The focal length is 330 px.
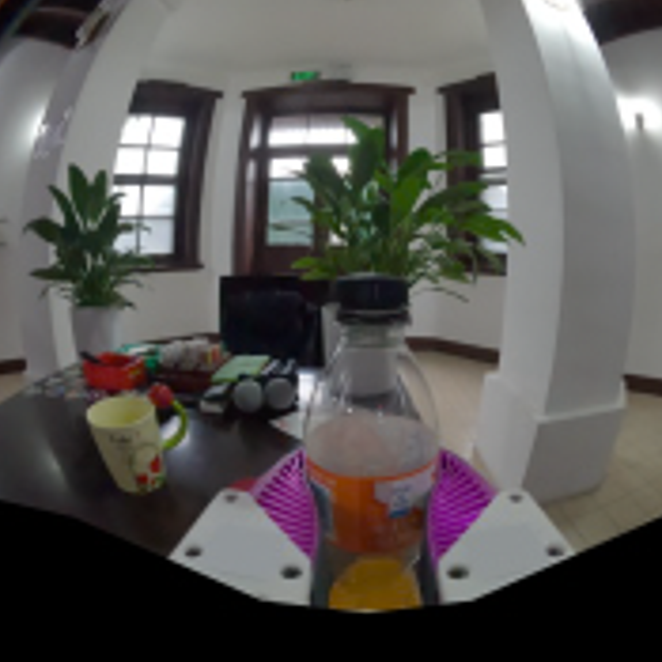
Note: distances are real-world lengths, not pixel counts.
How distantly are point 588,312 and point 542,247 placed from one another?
29.3 cm

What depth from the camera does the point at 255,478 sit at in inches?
14.68

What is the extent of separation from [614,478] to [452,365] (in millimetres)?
2176

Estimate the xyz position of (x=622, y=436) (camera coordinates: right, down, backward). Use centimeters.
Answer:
(176.5, 70.9, -134.7)

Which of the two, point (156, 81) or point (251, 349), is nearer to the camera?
point (251, 349)

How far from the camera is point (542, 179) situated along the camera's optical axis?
0.928 meters

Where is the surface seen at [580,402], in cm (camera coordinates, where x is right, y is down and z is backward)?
(94.3, 29.6, -97.8)

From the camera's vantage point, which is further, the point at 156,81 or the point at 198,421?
the point at 156,81

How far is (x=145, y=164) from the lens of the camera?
285.4 centimetres

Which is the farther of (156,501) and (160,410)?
(160,410)

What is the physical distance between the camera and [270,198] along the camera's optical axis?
3642mm

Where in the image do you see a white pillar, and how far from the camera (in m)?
(550, 194), 0.894 m

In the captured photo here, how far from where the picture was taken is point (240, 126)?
10.160 feet

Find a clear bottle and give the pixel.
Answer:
[368,459]

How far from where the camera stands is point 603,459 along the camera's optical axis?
0.979m

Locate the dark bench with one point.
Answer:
(39, 459)

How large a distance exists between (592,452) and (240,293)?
5.218ft

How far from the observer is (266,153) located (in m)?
3.476

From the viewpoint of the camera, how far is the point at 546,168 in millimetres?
888

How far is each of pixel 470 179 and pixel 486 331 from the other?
63.78 inches

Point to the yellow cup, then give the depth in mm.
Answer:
(126, 444), 288 mm
